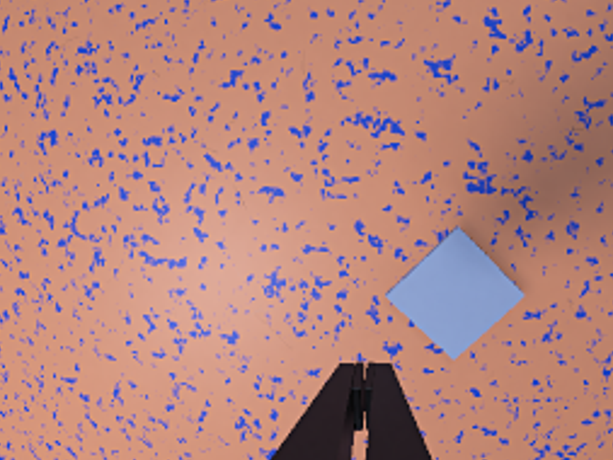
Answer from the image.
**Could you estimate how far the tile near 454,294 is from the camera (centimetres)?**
Its depth is about 21.3 cm.

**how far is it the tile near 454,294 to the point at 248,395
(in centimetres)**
About 11.8 cm.

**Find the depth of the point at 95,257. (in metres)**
Depth: 0.250 m.

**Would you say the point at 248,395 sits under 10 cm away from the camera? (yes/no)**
no

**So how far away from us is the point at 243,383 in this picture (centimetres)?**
24.8 cm or so.

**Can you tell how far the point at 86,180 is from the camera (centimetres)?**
I'd say 24.3 cm.

